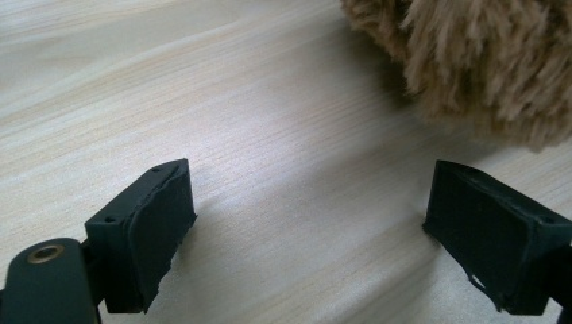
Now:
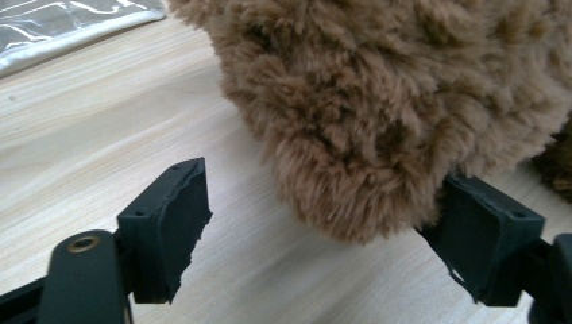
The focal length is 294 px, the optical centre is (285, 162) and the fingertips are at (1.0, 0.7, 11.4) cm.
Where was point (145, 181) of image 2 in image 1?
[199, 88]
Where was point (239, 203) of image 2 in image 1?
[300, 125]
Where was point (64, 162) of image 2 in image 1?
[108, 58]
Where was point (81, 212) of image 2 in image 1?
[127, 113]
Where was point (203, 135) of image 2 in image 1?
[270, 44]
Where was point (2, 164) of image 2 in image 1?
[40, 54]
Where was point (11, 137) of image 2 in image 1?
[50, 27]
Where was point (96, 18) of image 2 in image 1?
out of view
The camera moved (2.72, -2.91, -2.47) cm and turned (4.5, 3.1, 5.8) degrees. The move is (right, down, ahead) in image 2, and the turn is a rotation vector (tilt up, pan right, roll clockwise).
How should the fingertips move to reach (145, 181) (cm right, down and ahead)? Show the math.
Same point in image 1: (199, 88)
Lens distortion: small
With the camera's turn undone = (199, 88) rotated by (-4.5, -3.1, -5.8) degrees = (177, 121)
Disparity in y = 121 - 181 = -60 px
Pixels from centre = 121 - 162 = -41 px
Depth = (focal length * move down - pixels from centre * move ahead) / disparity = (294 * (-2.91) - (-41) * (-2.47)) / (-60) = (-855.54 - 101.27) / (-60) = -956.81 / (-60) = 15.9 cm
Right of the camera = (x - centre x) * depth / focal length = (145 - 285) * 15.9 / 294 = -7.6 cm
Down from the camera = (y - centre y) * depth / focal length = (181 - 162) * 15.9 / 294 = 1.0 cm
From the fingertips = (right, down, depth) - fingertips = (-7.6, 1.0, 15.9) - (1.0, 0.7, 11.4) = (-8.6, 0.3, 4.5) cm
Between the fingers? no
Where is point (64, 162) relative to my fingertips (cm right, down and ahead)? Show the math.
Same point in image 1: (108, 58)
Lens distortion: small
With the camera's turn undone = (108, 58) rotated by (-4.5, -3.1, -5.8) degrees = (81, 99)
Disparity in y = 99 - 162 = -63 px
Pixels from centre = 99 - 162 = -63 px
Depth = (focal length * move down - pixels from centre * move ahead) / disparity = (294 * (-2.91) - (-63) * (-2.47)) / (-63) = (-855.54 - 155.61) / (-63) = -1011.15 / (-63) = 16.1 cm
Right of the camera ≈ -12.3 cm
Down from the camera ≈ 0.0 cm
From the fingertips = (right, down, depth) - fingertips = (-12.3, 0.0, 16.1) - (1.0, 0.7, 11.4) = (-13.3, -0.7, 4.7) cm
Between the fingers? no
